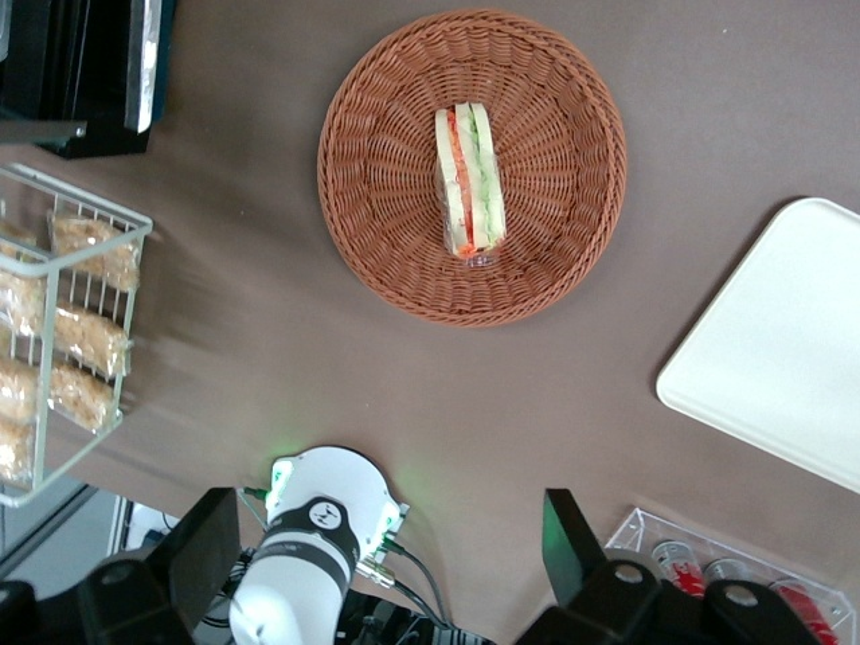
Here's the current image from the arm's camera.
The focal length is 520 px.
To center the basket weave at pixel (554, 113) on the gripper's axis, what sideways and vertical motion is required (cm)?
right: 13.0 centimetres, up: 20.1 centimetres
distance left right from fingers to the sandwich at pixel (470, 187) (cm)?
right: 4.7 centimetres
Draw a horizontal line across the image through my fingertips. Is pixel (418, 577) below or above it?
below
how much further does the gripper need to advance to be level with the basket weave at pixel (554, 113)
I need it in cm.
37.3 centimetres
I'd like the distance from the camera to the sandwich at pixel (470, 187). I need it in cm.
45.8 centimetres
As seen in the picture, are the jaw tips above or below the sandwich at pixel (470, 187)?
below
